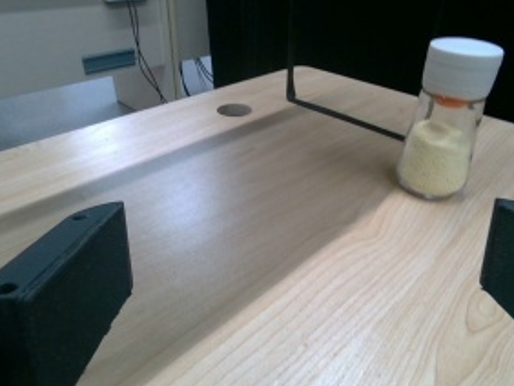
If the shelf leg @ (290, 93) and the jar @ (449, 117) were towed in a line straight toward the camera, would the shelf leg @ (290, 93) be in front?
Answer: no
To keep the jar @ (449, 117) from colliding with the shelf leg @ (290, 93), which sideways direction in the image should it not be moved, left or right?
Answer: left
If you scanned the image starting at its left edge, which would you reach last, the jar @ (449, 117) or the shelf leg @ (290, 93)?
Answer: the jar
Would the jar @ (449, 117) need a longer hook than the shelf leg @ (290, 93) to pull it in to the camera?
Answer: no
